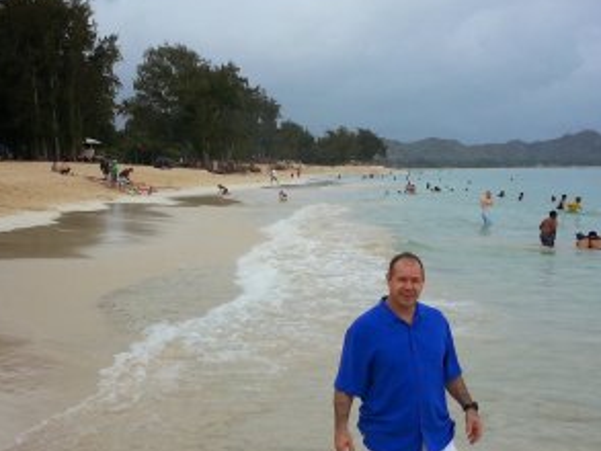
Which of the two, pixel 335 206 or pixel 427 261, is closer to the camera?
pixel 427 261

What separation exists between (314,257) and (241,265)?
321cm

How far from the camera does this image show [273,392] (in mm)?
8174

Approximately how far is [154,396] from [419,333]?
4.45 m

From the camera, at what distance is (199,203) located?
47940 millimetres

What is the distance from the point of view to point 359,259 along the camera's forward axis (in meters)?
21.4

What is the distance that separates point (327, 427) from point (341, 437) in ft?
10.1

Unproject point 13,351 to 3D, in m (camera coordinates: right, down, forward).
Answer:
(-3.65, 1.60, 9.08)

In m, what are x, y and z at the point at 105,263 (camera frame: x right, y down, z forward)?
(-4.76, 0.93, 17.57)

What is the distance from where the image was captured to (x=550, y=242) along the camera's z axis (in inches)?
1029

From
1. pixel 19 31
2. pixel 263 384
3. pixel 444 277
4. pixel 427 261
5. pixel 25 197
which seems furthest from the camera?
pixel 19 31

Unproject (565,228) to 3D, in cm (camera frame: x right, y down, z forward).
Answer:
(1428, 19, 4017)

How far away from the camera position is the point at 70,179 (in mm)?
47312

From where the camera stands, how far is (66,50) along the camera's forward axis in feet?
212

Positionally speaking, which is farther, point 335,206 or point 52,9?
point 52,9

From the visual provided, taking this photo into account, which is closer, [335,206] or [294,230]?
[294,230]

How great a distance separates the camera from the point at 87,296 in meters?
13.2

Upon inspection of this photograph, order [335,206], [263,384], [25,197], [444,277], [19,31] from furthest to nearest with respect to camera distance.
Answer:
[19,31]
[335,206]
[25,197]
[444,277]
[263,384]

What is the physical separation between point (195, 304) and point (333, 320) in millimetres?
2653

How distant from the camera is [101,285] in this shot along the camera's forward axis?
47.5ft

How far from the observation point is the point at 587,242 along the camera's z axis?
26423 millimetres

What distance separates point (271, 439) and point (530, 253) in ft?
66.6

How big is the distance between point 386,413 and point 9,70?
64.0 m
